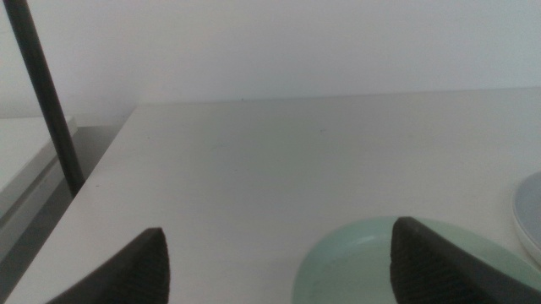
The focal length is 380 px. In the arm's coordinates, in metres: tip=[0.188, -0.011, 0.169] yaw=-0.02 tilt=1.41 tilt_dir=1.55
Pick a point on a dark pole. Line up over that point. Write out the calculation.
Dark pole: pixel (46, 101)
Spot straight below the gripper: below the image
Error right in the image ≈ -0.221 m
Error up in the image ≈ 0.265 m
Image right, in the arm's axes = (cos(yaw), sin(yaw)) = (cos(-0.02), sin(-0.02)) = (1.000, -0.020)
Image up, in the arm's axes = (-sin(yaw), cos(yaw)) = (0.020, 1.000)
Move = error right × image right + error up × image up = -0.221 × (1.000, -0.020) + 0.265 × (0.020, 1.000) = (-0.216, 0.269) m
Goal = tip + move = (0.188, -0.011) + (-0.216, 0.269) = (-0.028, 0.258) m
Distance to move = √((-0.216)² + 0.269²) = 0.345 m
Lined up to begin with (within 0.02 m)? 0.345 ≥ 0.02, so no
